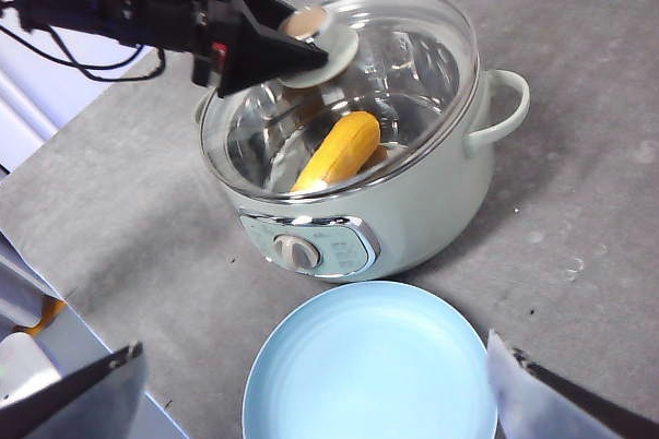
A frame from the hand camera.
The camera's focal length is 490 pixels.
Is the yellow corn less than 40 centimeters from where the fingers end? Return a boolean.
true
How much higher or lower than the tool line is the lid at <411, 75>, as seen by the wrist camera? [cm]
up: 6.6 centimeters
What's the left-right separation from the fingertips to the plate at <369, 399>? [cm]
right: 3.9 centimeters
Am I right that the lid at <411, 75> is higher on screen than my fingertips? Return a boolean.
true
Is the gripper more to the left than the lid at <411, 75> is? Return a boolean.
true
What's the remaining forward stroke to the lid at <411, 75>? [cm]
39.2 centimeters
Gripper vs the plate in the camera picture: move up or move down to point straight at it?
down
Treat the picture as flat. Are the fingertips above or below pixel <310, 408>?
above
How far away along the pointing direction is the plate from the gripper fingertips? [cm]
21.2 centimeters
